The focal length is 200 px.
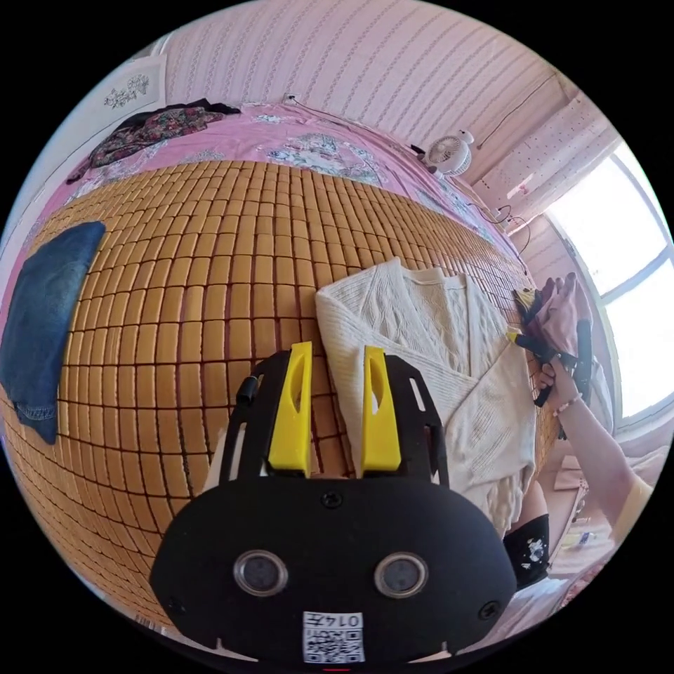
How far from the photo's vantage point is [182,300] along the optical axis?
17.1 centimetres

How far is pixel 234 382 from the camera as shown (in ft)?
0.551

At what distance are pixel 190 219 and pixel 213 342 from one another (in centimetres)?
20.4

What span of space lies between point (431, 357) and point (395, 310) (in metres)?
0.084

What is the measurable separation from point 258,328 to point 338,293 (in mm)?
100

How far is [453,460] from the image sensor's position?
0.699 feet

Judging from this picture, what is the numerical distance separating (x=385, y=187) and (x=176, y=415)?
642mm

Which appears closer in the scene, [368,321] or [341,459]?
[341,459]

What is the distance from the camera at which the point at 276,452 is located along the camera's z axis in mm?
62

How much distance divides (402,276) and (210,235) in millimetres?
285

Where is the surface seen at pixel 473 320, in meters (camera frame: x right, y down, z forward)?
(0.268, -0.045, 0.344)

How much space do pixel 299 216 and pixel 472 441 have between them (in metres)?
0.439

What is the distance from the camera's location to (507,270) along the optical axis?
615 mm

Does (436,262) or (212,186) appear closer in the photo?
(212,186)

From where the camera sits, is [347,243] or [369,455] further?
[347,243]

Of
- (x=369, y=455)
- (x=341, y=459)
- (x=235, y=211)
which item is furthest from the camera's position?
(x=235, y=211)

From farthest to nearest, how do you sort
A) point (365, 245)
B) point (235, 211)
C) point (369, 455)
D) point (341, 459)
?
point (365, 245)
point (235, 211)
point (341, 459)
point (369, 455)

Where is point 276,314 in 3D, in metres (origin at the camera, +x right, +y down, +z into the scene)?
(-0.070, -0.030, 0.206)

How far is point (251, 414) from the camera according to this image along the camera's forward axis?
7.4cm

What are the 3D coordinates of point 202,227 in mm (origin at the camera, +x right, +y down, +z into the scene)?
(-193, -161, 206)

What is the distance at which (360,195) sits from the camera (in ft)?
1.201

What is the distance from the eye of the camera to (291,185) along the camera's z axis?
0.985 ft

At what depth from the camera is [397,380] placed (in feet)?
0.307
